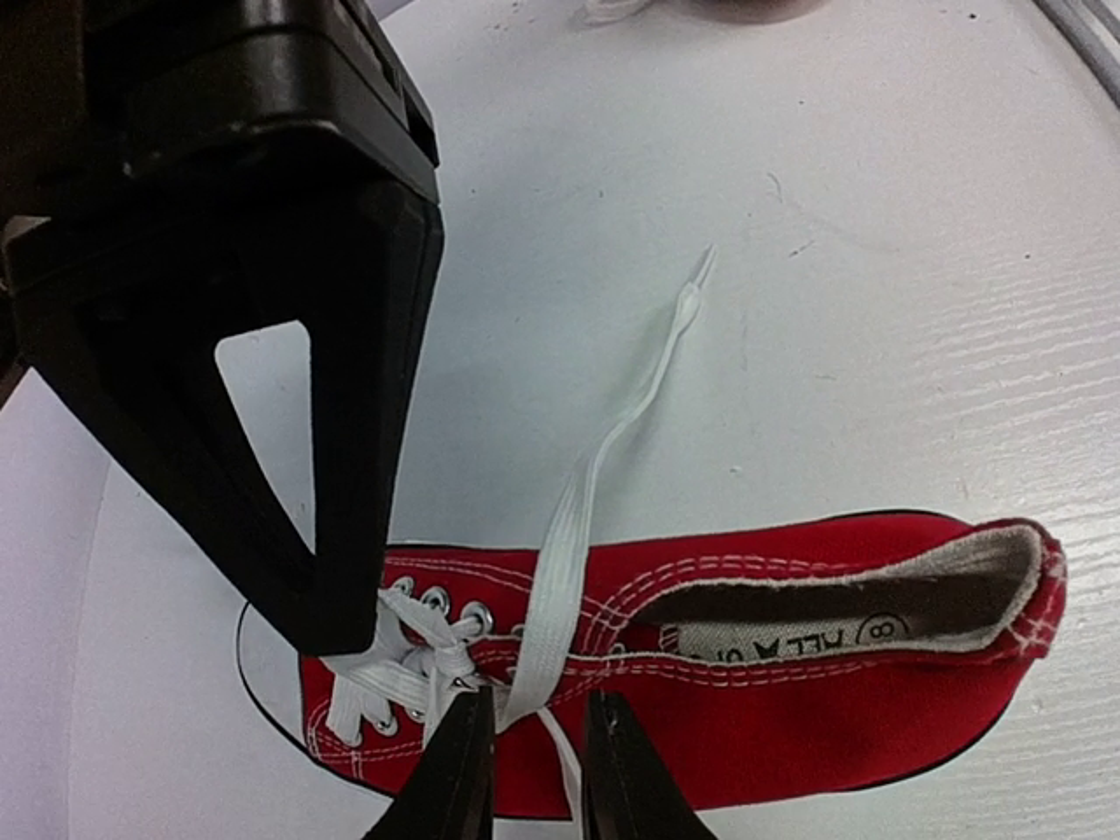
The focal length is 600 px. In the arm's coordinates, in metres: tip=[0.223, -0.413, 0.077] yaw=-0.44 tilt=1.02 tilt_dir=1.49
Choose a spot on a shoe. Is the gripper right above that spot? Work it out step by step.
Shoe: at (833, 655)
Going straight down, the gripper lands at: (680, 699)
Offset right in the image ~ 0.047 m
Offset up in the image ~ 0.006 m
Image right, in the arm's axes = (cos(yaw), sin(yaw)) = (cos(-0.44), sin(-0.44)) = (0.905, -0.426)
Image up, in the arm's axes = (-sin(yaw), cos(yaw)) = (0.426, 0.905)
Move = offset right * image right + offset up * image up = 0.047 * (0.905, -0.426) + 0.006 * (0.426, 0.905) = (0.045, -0.015) m
Target = tip + move = (0.223, -0.413) + (0.045, -0.015) = (0.268, -0.428) m
Distance to move = sqrt(0.045**2 + (-0.015)**2) = 0.047 m
Lined up (within 0.02 m)? 0.047 >= 0.02, so no
